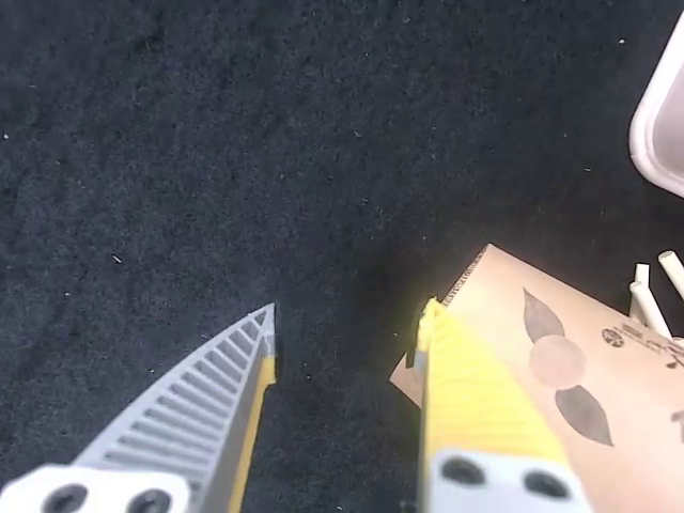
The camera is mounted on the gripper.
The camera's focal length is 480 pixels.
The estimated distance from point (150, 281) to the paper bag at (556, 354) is 129 mm.
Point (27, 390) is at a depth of 172 mm.
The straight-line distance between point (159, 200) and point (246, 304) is 46 mm.
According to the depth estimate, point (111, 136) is 162 mm from the camera.
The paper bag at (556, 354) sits 120 mm from the camera.
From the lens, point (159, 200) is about 165 mm away.
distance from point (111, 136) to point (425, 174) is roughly 107 mm
